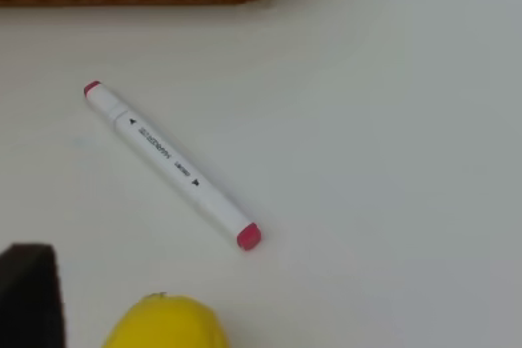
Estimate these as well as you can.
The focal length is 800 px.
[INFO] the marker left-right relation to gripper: Left
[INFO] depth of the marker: 43.6 cm
